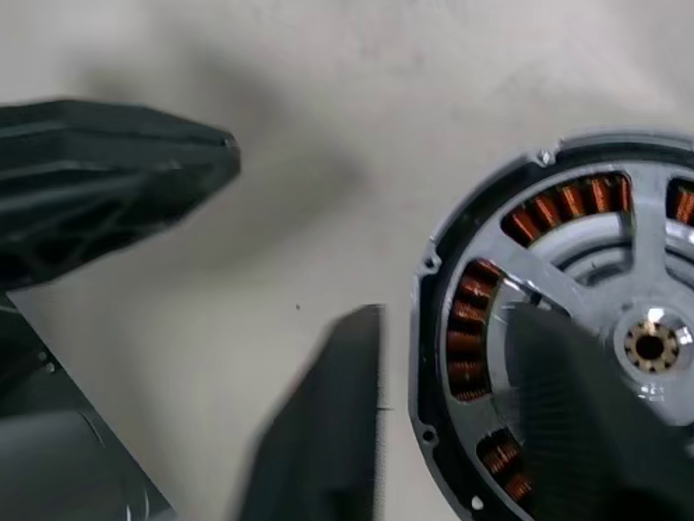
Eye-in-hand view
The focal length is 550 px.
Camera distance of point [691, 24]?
About 146mm
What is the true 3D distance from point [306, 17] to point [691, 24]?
About 112mm
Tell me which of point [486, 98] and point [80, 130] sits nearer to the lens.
Point [80, 130]
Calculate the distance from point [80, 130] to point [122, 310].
About 69mm
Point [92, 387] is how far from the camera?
About 149mm
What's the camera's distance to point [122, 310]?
About 152mm
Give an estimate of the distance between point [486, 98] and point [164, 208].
About 97mm
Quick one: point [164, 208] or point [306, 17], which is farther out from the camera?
Point [306, 17]
